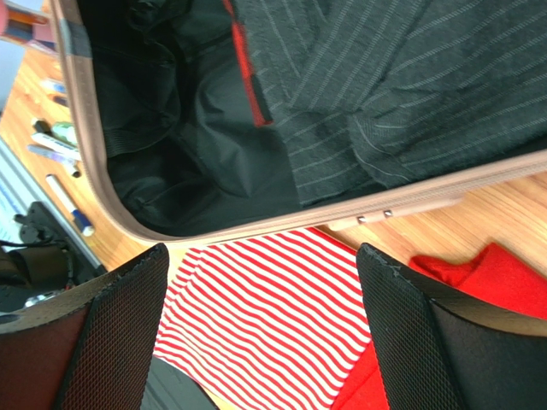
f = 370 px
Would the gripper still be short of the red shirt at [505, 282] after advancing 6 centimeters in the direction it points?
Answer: no
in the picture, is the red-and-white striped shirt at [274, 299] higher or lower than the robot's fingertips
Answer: The red-and-white striped shirt at [274, 299] is lower in the picture.
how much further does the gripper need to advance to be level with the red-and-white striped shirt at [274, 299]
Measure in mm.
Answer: Still 71 millimeters.
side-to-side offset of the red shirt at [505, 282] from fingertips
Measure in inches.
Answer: It comes to 6.8 inches right.
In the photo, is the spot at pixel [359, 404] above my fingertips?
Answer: No.
